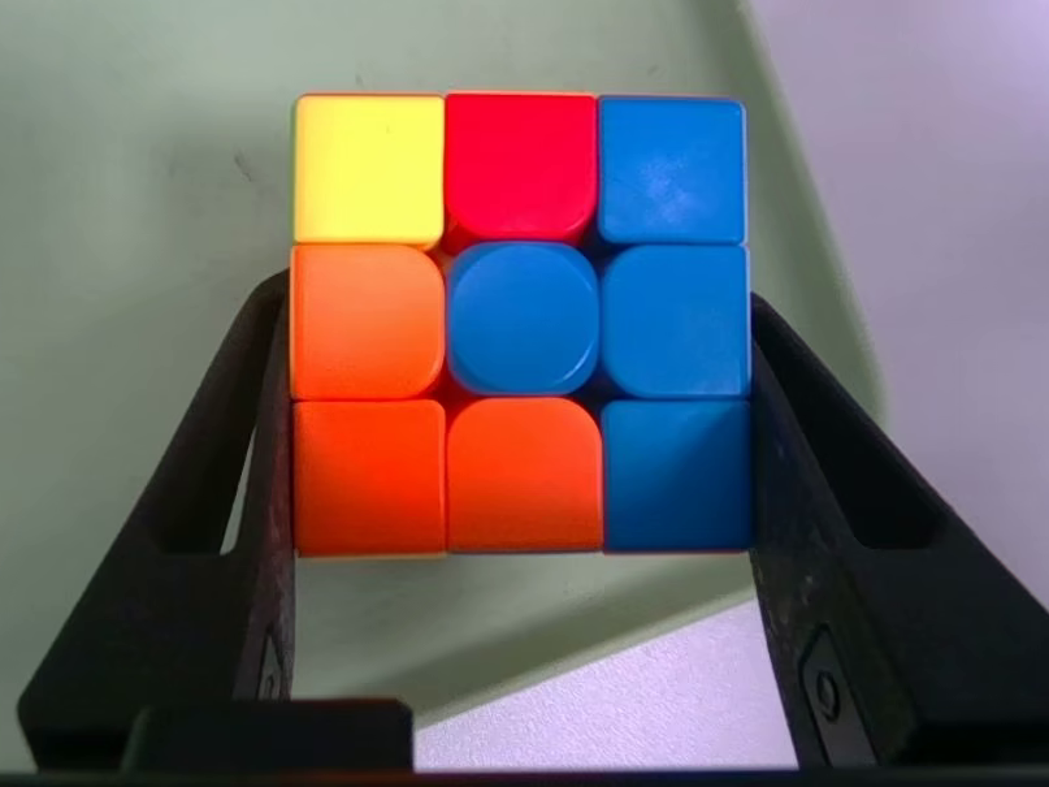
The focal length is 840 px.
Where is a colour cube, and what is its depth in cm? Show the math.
Location: (521, 271)
Opposite edges: (518, 93), (522, 551)
Size in the image = sqrt((522 - 518)^2 + (551 - 93)^2) = 458 px
Physical size: about 5.8 cm
Distance = focal length * physical size / size in the image = 840 * 5.8 / 458 = 10.6 cm
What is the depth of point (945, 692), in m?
0.07
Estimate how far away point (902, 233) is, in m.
0.19
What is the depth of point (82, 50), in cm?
17.0
